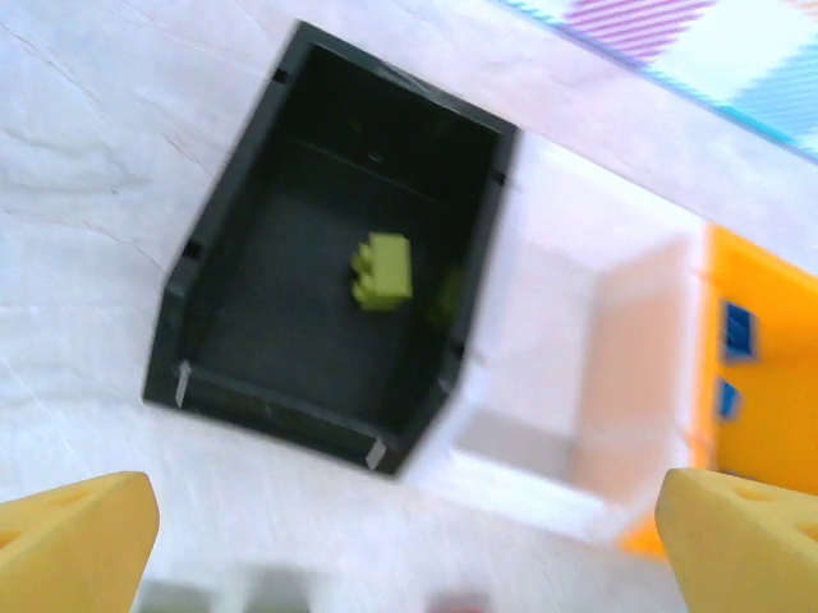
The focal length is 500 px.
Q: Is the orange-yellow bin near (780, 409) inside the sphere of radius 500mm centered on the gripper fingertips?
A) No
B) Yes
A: B
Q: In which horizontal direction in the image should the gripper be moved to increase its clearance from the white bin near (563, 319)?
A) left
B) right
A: A
